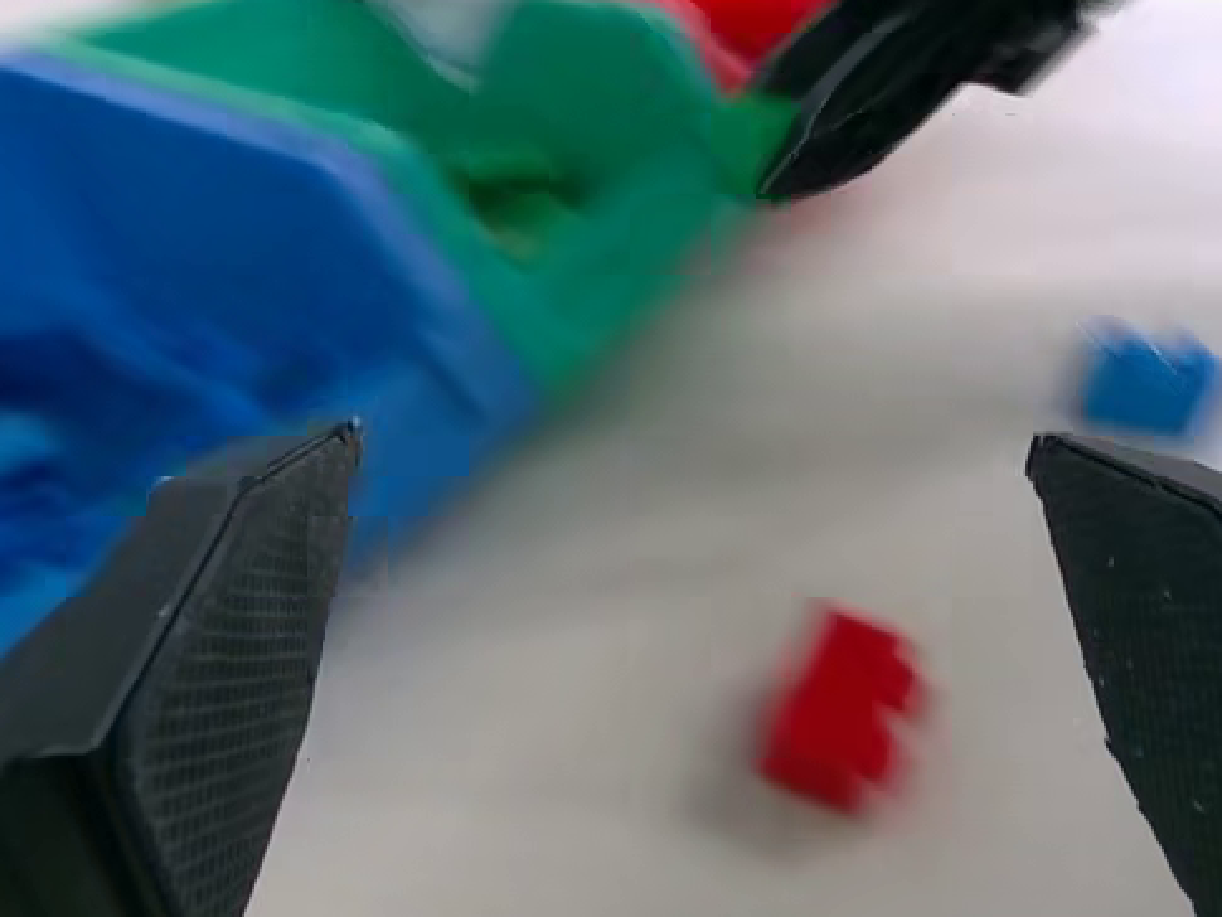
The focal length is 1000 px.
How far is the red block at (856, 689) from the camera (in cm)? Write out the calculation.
Physical span ≈ 3.6 cm
Opposite edges: (807, 799), (886, 624)
Span in pixels = sqrt((886 - 807)^2 + (799 - 624)^2) = 192 px
Distance = focal length * physical span / span in pixels = 1000 * 3.6 / 192 = 18.8 cm
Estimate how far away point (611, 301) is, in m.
0.258
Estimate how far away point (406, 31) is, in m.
0.350
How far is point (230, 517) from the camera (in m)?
0.072
